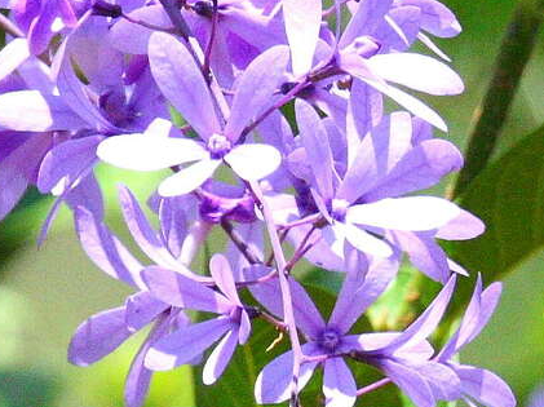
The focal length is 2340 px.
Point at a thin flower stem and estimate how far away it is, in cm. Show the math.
Position in the image: (286, 291)
Edges: (251, 182), (296, 405)
Apparent span = √((296 - 251)² + (405 - 182)²) = 227 px
Actual span ≈ 3.4 cm
Distance = focal length · actual span / apparent span = 2340 · 3.4 / 227 = 35.0 cm
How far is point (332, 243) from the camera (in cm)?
35.8
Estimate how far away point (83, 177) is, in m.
0.36
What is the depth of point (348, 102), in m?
0.36
